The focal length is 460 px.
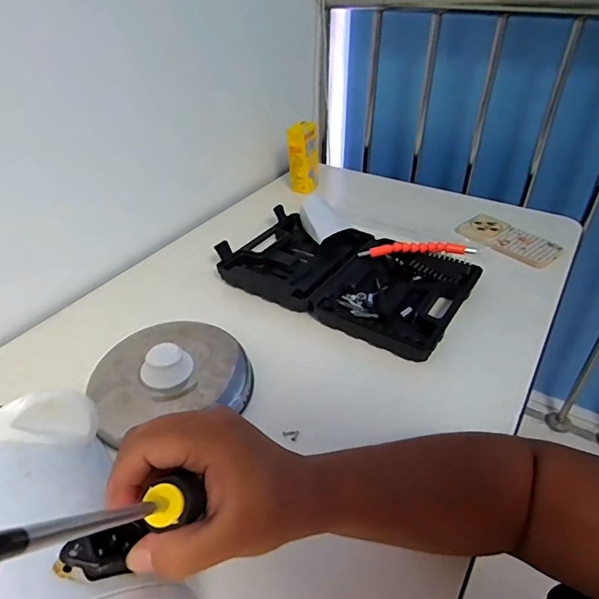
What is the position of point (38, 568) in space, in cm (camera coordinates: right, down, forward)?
(-11.4, 11.8, 19.9)

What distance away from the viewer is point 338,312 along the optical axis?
0.609 metres

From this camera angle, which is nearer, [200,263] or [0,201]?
[200,263]

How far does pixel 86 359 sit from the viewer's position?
577 mm

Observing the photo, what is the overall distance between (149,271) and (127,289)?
4.8 centimetres

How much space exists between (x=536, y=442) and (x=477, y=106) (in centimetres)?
79.4

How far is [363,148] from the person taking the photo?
114.6 centimetres

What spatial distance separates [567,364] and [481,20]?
850mm

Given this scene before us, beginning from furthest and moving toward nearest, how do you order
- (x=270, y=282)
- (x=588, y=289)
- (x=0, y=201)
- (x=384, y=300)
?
(x=588, y=289) → (x=0, y=201) → (x=270, y=282) → (x=384, y=300)

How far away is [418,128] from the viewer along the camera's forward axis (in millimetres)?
1070

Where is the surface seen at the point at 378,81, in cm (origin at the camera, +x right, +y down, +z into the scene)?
(17.8, -49.2, 102.8)

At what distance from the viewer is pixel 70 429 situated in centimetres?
28.2

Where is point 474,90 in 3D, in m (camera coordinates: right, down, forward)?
(0.346, -0.414, 0.900)

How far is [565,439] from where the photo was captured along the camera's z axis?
4.053 ft

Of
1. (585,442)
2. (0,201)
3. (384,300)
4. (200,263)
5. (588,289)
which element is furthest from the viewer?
(585,442)

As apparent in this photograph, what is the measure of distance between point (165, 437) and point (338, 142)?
3.764 ft

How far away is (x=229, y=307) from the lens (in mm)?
668

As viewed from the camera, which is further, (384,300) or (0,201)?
(0,201)

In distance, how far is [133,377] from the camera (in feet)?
1.668

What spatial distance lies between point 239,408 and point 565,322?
0.960 metres

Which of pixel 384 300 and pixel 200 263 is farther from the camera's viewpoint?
pixel 200 263

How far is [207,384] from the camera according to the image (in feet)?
1.653

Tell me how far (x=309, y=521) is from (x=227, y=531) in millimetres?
55
